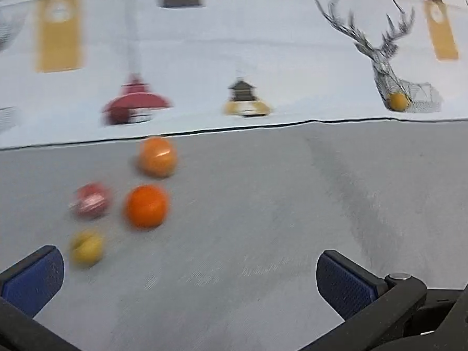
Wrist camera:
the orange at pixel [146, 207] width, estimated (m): 0.036
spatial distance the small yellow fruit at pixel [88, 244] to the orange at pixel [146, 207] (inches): 2.3
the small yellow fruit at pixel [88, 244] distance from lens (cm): 28.1
